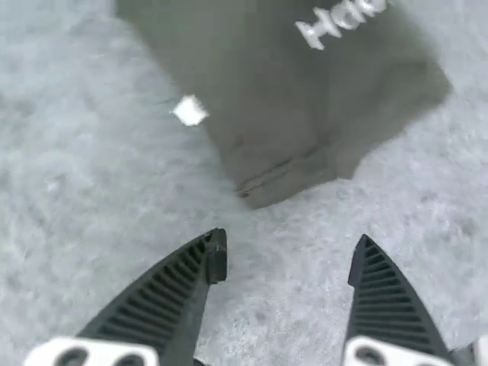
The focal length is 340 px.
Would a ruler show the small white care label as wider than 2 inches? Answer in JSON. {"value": false}
